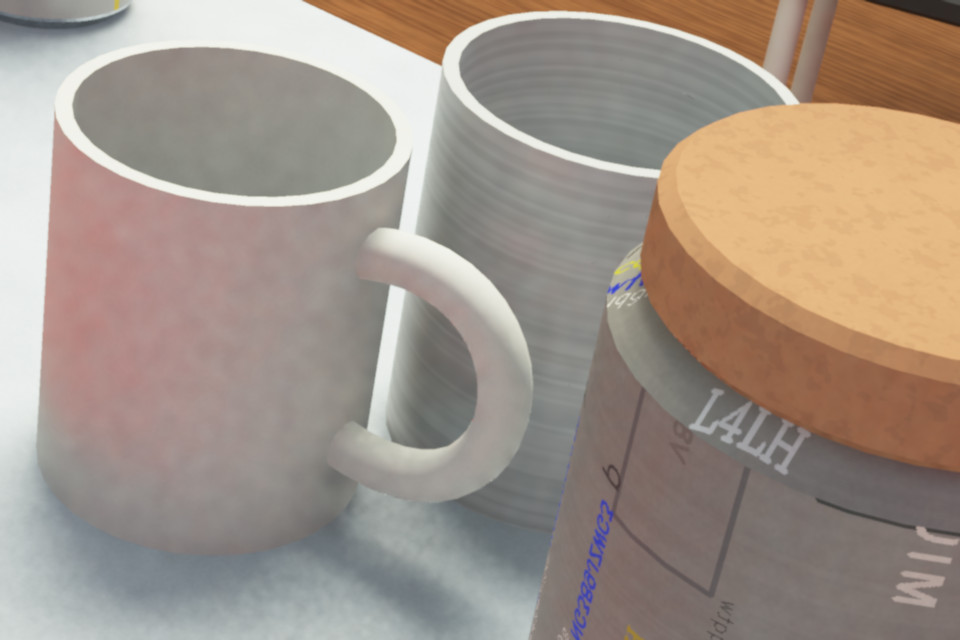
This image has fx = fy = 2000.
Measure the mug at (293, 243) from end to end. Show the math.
True span: about 9.6 cm
Edge pixels: (277, 546), (304, 55)
Span in the image = sqrt((304 - 277)^2 + (546 - 55)^2) = 492 px
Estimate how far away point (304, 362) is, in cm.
36.4
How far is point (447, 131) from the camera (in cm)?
38.2
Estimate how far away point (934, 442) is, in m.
0.23
